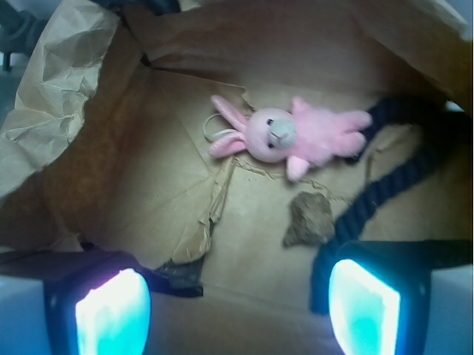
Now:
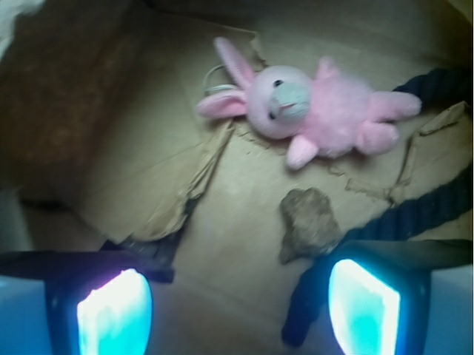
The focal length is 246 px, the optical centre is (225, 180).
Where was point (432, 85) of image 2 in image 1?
[378, 114]
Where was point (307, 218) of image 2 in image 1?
[306, 224]
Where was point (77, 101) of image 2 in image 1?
[95, 152]
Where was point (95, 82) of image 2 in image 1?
[108, 134]
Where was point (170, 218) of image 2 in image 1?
[200, 241]
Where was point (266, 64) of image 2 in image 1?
[254, 109]
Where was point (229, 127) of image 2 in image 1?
[232, 161]
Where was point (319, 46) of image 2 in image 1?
[291, 90]
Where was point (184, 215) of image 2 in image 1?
[210, 237]
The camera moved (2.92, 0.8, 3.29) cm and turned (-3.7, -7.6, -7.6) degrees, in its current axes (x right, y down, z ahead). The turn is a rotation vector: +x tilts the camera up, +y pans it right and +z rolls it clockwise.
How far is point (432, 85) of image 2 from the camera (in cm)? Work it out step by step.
Match in image 1: (378, 114)
Lens distortion: too large to triangulate
Depth ≈ 11.7 cm
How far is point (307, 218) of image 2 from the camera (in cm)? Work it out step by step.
Match in image 1: (306, 224)
Lens distortion: small
Corrected for the turn = (306, 224) rotated by (3.7, 7.6, 7.6) degrees = (337, 223)
Parallax in x = 337 - 307 = 30 px
Pixels from centre = 337 - 225 = 112 px
Depth = (focal length · move right - pixels from centre · move ahead) / parallax = (246 · 2.92 - 112 · 3.29) / 30 = (718.32 - 368.48) / 30 = 349.84 / 30 = 11.7 cm
